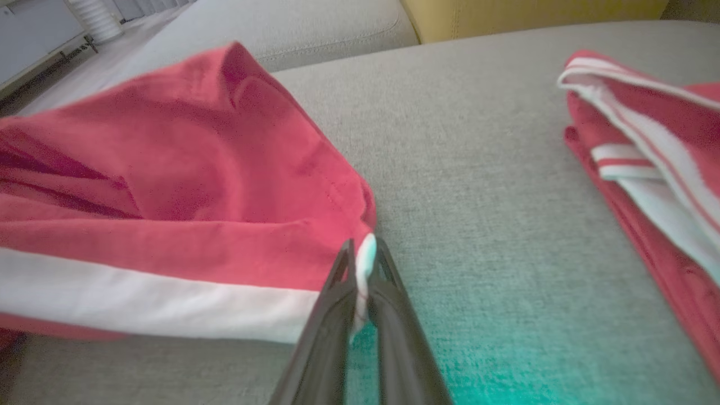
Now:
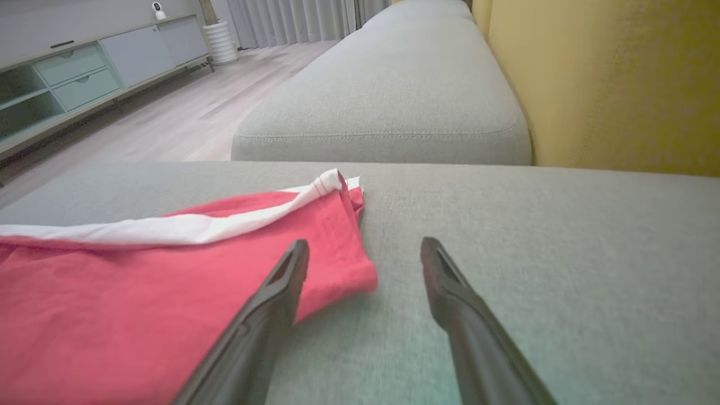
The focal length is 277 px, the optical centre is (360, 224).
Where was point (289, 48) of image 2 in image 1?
[181, 9]
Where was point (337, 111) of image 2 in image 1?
[213, 43]
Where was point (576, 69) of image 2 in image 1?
out of view
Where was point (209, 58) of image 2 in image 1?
[88, 38]
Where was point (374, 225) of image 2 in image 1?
hidden
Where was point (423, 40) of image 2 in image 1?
out of view
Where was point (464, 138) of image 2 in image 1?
[347, 45]
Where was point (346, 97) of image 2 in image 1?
[221, 26]
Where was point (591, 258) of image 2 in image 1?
[425, 90]
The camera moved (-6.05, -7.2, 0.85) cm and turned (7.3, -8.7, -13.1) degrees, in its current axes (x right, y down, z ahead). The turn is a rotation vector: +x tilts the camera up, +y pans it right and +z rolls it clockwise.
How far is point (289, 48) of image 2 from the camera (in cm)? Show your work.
Match in image 1: (181, 9)
Lens distortion: too large to triangulate
Estimated depth ~ 313.3 cm
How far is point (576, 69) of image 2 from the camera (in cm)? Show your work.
Match in image 1: out of view, so can't triangulate
Estimated depth ~ 33.9 cm
